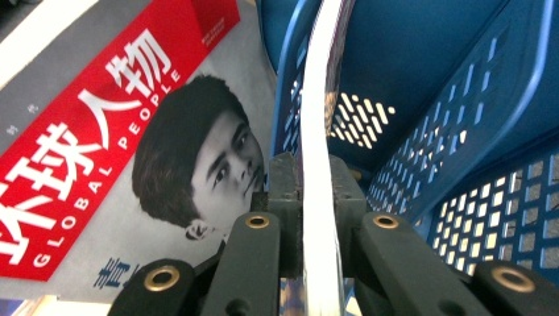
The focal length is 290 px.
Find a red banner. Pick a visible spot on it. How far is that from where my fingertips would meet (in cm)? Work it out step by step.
Where the fingertips would meet: at (301, 174), depth ≈ 11.2 cm
Red banner: at (62, 163), depth ≈ 13.1 cm
Forward = object depth − fingertip depth = 13.1 − 11.2 = 1.9 cm
Right of the fingertips ≈ -10.8 cm
Down from the fingertips ≈ -0.4 cm
Distance = √(forward² + right² + down²) = √(1.9² + (-10.8)² + (-0.4)²) = 11.0 cm
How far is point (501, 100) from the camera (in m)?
0.11
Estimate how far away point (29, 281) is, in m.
0.13
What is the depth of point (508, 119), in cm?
9.6
